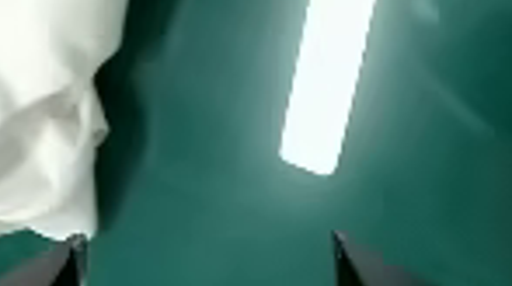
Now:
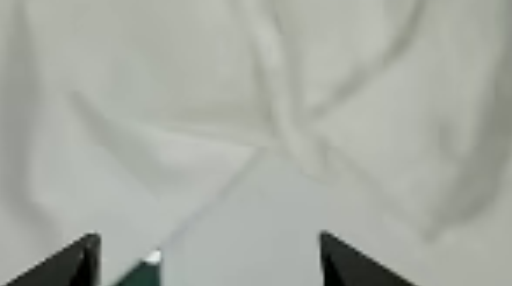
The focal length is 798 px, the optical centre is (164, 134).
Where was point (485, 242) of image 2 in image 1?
out of view
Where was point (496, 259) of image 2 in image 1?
out of view
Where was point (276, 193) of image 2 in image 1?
out of view
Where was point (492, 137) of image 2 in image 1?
out of view
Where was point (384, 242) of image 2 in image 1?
out of view
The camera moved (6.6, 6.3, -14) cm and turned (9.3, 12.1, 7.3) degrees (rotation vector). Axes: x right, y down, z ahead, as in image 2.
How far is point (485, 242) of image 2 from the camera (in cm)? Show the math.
In image 1: out of view, so can't triangulate
Depth ≈ 29.9 cm
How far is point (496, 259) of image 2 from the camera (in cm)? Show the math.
In image 1: out of view, so can't triangulate
Depth ≈ 29.8 cm
